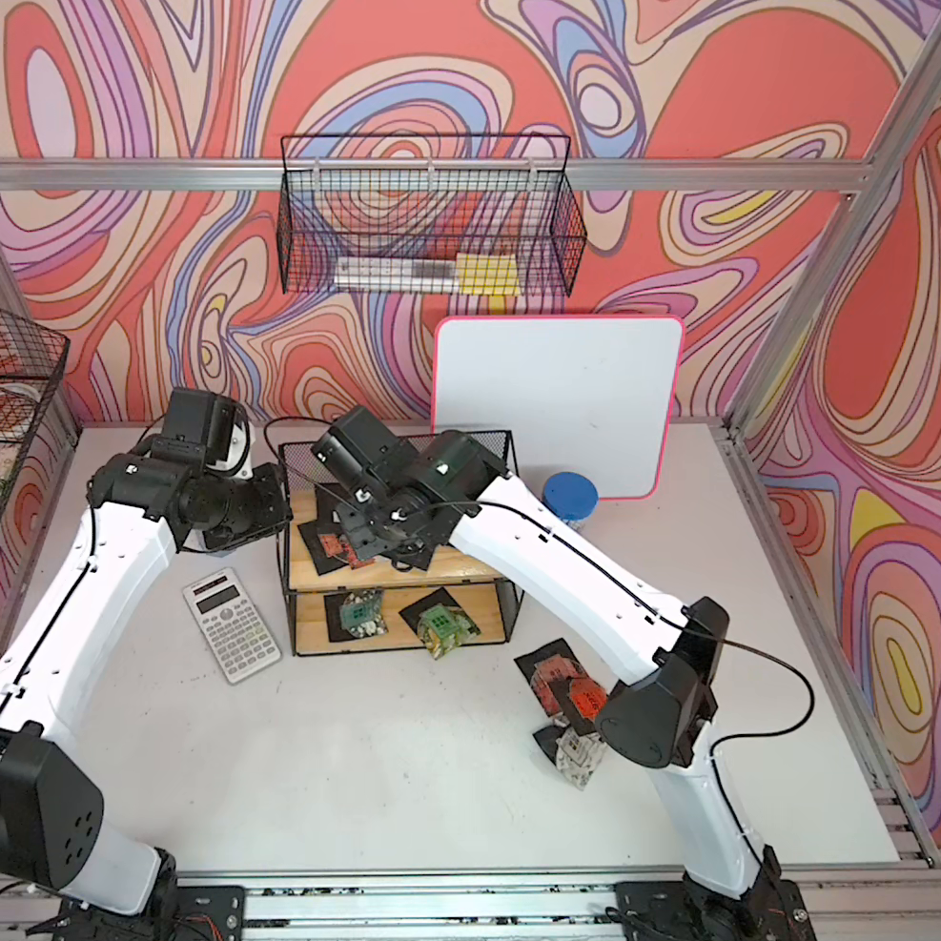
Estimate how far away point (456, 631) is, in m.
0.95
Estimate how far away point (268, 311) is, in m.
1.10
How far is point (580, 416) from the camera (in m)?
1.00
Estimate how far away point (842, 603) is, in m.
1.01
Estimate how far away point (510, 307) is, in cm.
109.8
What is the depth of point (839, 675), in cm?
97.6
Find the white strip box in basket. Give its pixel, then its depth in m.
(354, 276), 0.836 m
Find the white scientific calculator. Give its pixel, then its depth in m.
(228, 620), 0.971 m
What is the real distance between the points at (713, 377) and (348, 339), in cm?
63.1
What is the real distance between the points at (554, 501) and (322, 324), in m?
0.48
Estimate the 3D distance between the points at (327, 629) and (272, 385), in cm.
45.8
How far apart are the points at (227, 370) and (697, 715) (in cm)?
88.8
